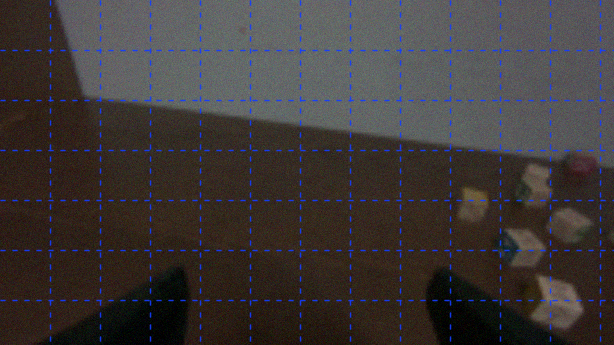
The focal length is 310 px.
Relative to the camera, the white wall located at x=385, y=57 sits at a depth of 544 mm.
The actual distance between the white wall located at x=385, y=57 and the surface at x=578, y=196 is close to 381 mm.
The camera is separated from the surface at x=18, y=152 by 454 mm.
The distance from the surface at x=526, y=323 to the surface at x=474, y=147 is 615 mm.
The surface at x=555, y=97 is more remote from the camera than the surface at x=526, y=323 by 478 mm.
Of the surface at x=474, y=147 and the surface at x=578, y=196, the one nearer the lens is the surface at x=578, y=196.
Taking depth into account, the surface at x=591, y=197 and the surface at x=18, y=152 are 874 mm apart.
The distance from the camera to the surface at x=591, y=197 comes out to 483 mm.
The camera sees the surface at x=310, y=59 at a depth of 563 mm.
